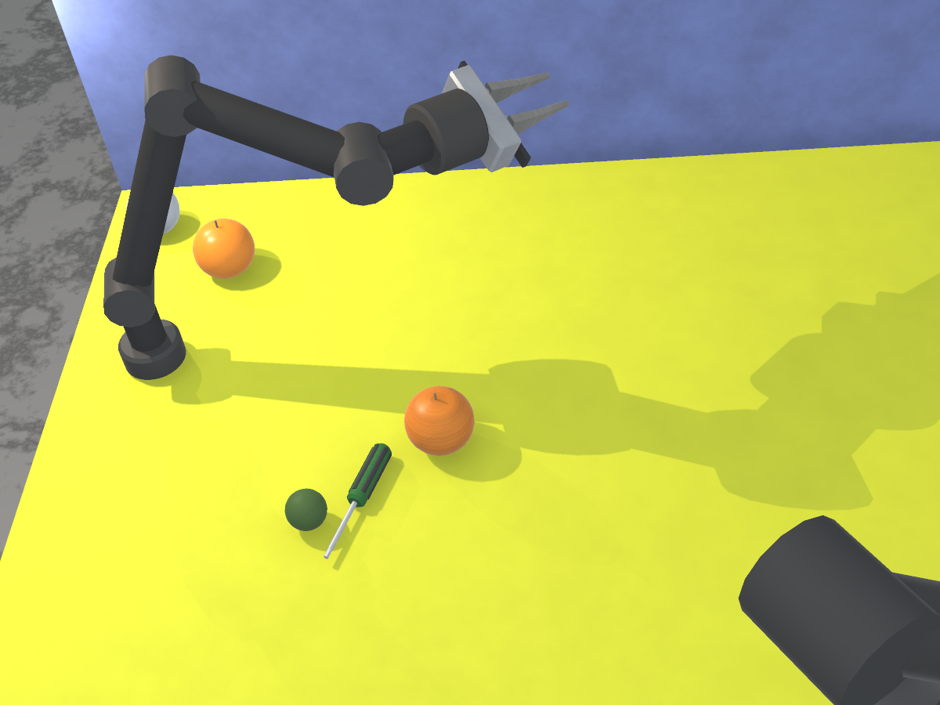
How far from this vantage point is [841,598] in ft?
2.35

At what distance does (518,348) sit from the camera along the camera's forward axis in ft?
4.81

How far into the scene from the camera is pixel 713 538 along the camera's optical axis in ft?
4.15

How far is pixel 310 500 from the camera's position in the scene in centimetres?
129.2

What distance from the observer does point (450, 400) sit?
133.3 cm

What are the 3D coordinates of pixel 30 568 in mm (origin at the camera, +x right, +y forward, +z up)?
(-448, 1317, -220)

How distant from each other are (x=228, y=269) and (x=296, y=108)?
250 millimetres

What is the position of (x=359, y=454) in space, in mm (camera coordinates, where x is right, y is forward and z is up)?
(-118, 1381, -109)

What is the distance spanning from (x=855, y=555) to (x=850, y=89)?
103.1 centimetres

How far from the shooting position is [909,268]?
1.50 meters

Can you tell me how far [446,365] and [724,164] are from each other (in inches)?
18.85

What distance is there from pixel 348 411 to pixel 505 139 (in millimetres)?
358

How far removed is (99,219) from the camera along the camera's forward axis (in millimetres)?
2991

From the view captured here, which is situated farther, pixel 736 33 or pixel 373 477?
pixel 736 33

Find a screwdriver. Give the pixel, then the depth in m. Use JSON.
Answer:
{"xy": [363, 486], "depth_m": 1.324}

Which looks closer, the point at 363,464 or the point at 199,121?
the point at 199,121

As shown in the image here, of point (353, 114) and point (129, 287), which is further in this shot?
point (353, 114)

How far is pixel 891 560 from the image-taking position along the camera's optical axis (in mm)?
1228
